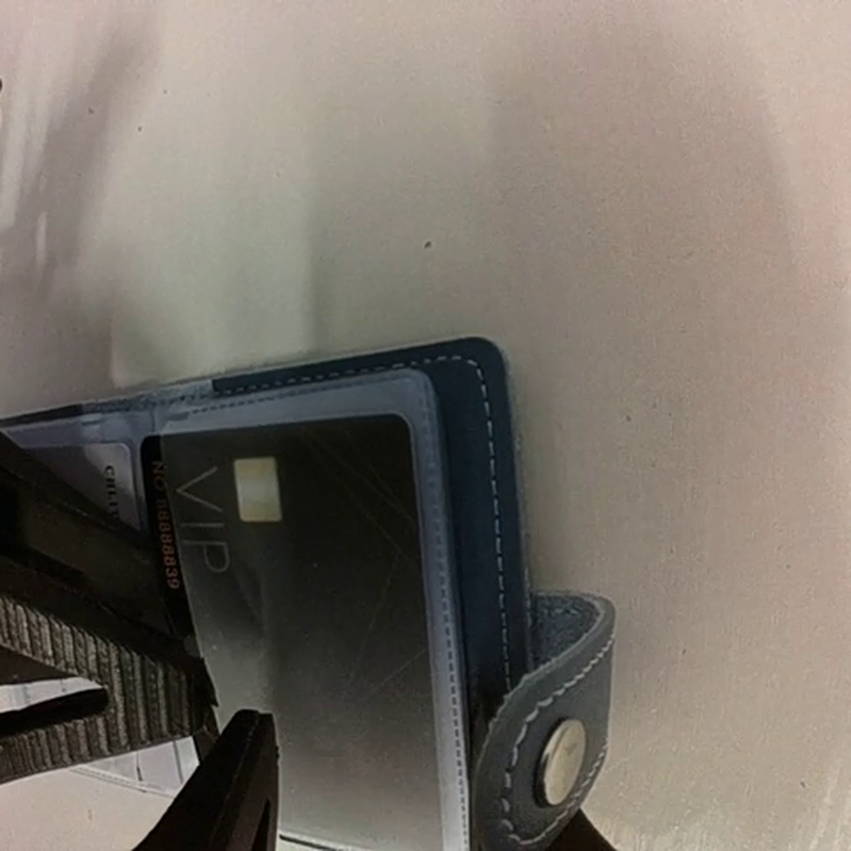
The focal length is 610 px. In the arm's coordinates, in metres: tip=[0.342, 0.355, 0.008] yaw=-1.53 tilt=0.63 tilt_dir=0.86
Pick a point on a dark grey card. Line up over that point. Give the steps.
Dark grey card: at (321, 621)
Going straight down, the gripper lands at: (365, 730)
Gap right in the picture ≈ -0.008 m
Gap up in the picture ≈ 0.019 m
Picture right, in the arm's axes = (cos(yaw), sin(yaw)) = (cos(-1.53), sin(-1.53)) = (0.041, -0.999)
Picture up, in the arm's axes = (-sin(yaw), cos(yaw)) = (0.999, 0.041)
Move = gap right * picture right + gap up * picture up = -0.008 * (0.041, -0.999) + 0.019 * (0.999, 0.041) = (0.019, 0.009) m
New position = tip + move = (0.342, 0.355) + (0.019, 0.009) = (0.361, 0.364) m
Distance to move = sqrt(0.019^2 + 0.009^2) = 0.021 m
Lined up before moving (within 0.02 m)? 0.021 >= 0.02, so no
